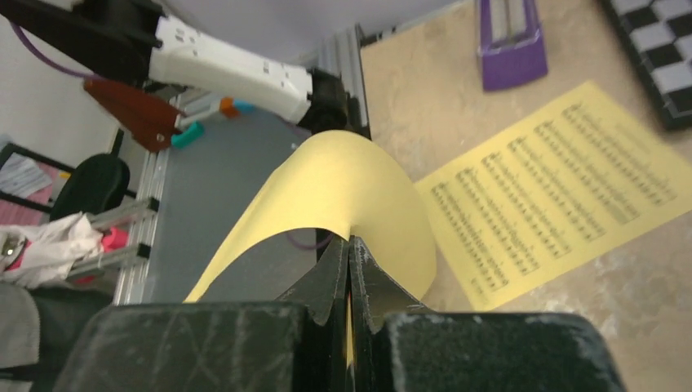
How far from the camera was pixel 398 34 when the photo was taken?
691 mm

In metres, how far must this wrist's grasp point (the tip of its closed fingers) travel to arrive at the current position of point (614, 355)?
0.38

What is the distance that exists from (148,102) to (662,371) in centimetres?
97.1

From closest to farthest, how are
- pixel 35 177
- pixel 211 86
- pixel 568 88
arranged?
pixel 211 86
pixel 568 88
pixel 35 177

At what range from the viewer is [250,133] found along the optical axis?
2.466ft

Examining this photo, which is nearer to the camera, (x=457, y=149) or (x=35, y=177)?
(x=457, y=149)

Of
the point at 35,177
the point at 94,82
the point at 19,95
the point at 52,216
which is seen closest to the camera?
the point at 94,82

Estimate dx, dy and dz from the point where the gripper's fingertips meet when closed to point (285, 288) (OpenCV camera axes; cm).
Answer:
(-10.5, 11.3, 41.4)

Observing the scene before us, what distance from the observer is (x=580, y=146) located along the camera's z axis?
46.3 cm

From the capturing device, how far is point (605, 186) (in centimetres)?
43.2

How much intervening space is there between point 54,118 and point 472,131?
2696mm

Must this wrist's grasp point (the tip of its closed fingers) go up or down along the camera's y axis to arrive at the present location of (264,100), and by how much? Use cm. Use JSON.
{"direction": "up", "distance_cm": 16.2}

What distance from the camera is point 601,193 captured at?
432 millimetres

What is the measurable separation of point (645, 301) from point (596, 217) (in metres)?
0.10

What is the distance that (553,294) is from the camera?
411mm

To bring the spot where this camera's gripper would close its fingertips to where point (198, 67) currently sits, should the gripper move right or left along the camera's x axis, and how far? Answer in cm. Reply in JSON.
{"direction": "left", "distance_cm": 18.2}

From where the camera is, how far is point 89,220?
2.709 ft

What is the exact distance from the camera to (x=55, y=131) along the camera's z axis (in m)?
2.21

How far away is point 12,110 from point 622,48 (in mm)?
2815

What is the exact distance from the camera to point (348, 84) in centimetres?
69.3

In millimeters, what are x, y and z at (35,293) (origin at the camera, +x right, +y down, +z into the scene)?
(-683, 200, 754)

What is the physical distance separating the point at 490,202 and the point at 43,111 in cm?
275.3

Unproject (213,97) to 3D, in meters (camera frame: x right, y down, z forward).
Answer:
(-0.333, -0.246, 0.844)

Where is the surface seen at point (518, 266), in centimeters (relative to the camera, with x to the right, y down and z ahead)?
(20.7, 8.2, 43.9)

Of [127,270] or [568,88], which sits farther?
[127,270]

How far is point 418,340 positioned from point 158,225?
0.85m

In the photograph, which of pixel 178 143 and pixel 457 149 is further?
pixel 178 143
